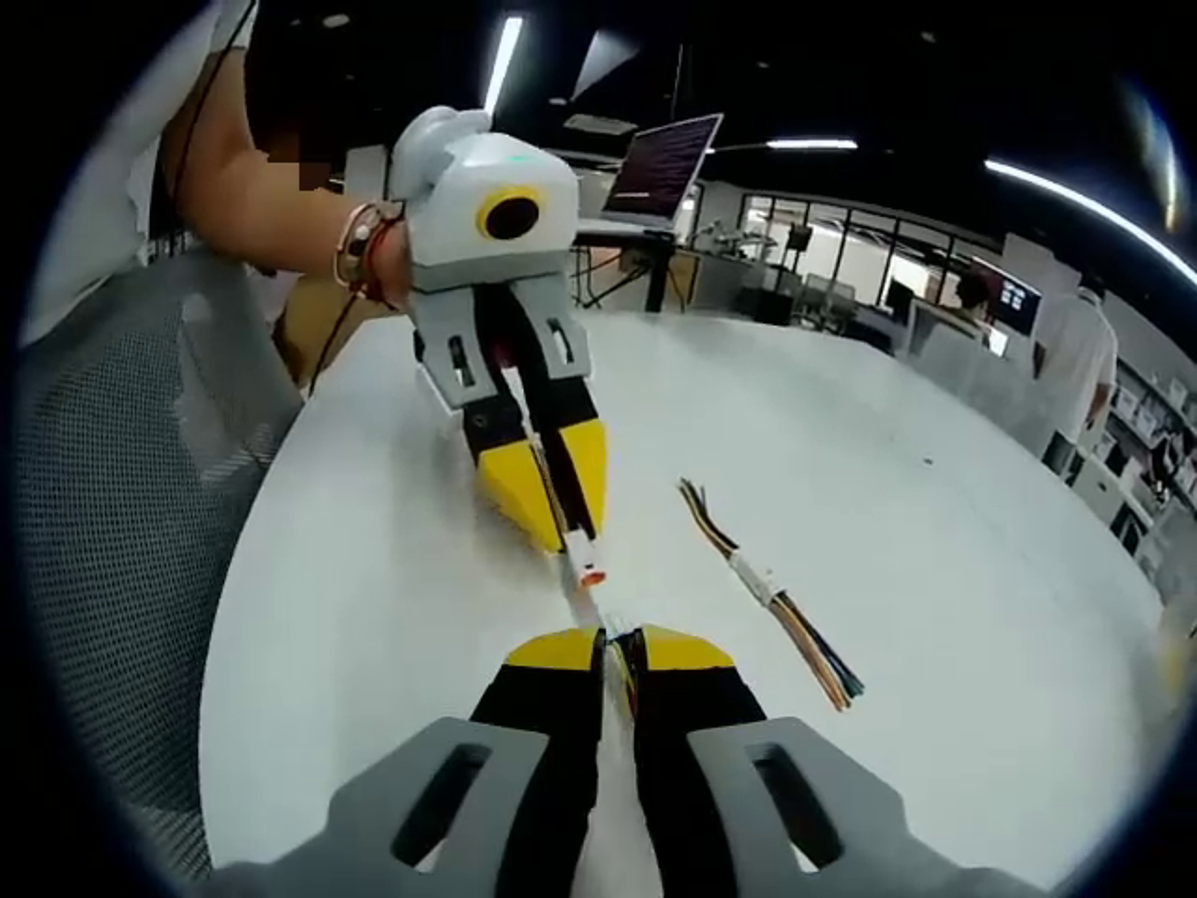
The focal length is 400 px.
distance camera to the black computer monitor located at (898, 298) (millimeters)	3557
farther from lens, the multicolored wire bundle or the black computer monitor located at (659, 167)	black computer monitor
